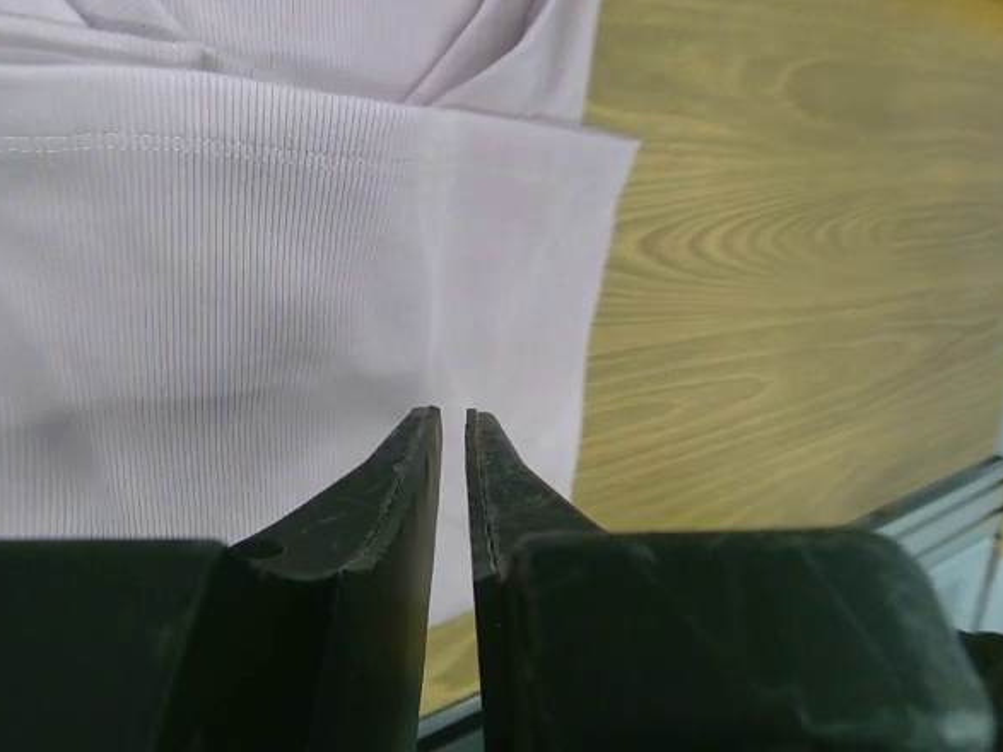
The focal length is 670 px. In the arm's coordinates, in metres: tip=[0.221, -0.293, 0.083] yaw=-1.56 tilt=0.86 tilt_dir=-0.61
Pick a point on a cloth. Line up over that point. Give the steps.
Cloth: at (270, 188)
Going straight down, the gripper lands at: (338, 365)
Error right in the image ~ -0.017 m
Error up in the image ~ 0.052 m
Image right, in the arm's axes = (cos(yaw), sin(yaw)) = (cos(-1.56), sin(-1.56)) = (0.011, -1.000)
Image up, in the arm's axes = (-sin(yaw), cos(yaw)) = (1.000, 0.011)
Move = error right * image right + error up * image up = -0.017 * (0.011, -1.000) + 0.052 * (1.000, 0.011) = (0.052, 0.018) m
Goal = tip + move = (0.221, -0.293) + (0.052, 0.018) = (0.273, -0.275) m
Distance to move = sqrt(0.052**2 + 0.018**2) = 0.055 m
Lined up already (within 0.02 m)? 0.055 >= 0.02, so no
